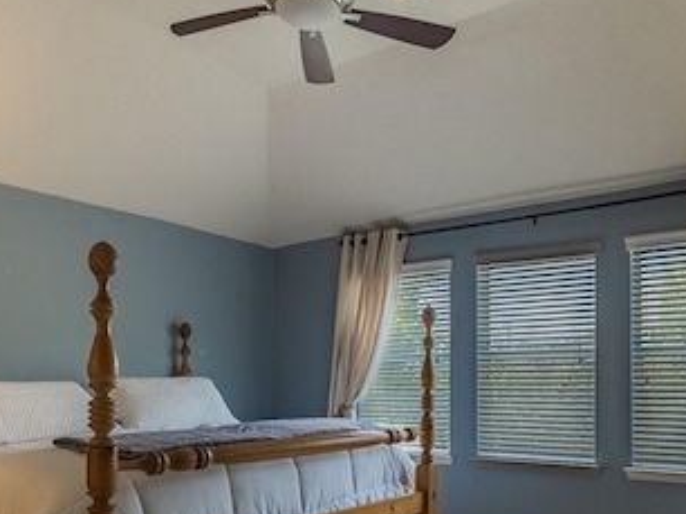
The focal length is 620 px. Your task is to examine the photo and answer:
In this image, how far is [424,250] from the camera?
484cm

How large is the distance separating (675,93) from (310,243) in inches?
126

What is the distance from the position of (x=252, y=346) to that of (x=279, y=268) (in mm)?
753

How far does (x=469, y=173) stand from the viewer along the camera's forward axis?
4320 mm

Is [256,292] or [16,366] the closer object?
[16,366]

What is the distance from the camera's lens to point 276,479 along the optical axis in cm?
270

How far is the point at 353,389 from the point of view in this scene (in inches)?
195

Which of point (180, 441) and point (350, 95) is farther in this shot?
point (350, 95)

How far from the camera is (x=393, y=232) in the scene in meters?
4.92

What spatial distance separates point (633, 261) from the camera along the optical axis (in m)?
3.78

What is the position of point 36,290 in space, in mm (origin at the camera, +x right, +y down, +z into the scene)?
(-1896, 265, 4389)

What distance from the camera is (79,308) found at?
454cm

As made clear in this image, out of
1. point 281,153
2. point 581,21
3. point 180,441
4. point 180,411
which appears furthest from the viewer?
point 281,153

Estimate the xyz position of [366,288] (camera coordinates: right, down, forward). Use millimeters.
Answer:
(217, 273, 5018)

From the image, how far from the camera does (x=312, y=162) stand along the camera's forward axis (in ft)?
16.1

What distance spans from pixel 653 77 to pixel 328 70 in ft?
5.65

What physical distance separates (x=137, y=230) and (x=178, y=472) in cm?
288

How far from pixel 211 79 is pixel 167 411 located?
2.12 m

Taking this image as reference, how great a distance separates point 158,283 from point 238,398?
3.79 feet

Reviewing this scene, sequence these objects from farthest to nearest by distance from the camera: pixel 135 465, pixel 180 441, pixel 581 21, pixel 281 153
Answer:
pixel 281 153, pixel 581 21, pixel 180 441, pixel 135 465

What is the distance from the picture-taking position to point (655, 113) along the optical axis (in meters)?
3.43

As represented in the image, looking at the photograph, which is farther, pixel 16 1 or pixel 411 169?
pixel 411 169

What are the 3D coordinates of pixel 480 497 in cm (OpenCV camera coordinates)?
(99, 172, 416)
